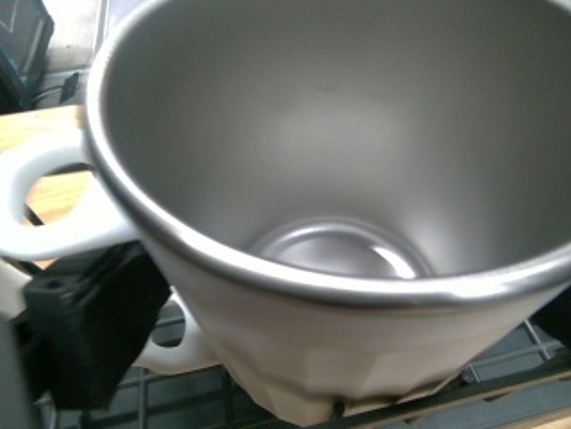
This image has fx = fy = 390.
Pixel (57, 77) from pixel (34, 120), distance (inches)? 55.2
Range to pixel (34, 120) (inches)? 11.8
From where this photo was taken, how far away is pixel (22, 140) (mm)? 286
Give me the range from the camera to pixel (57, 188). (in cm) 24.7
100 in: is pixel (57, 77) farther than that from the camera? No.
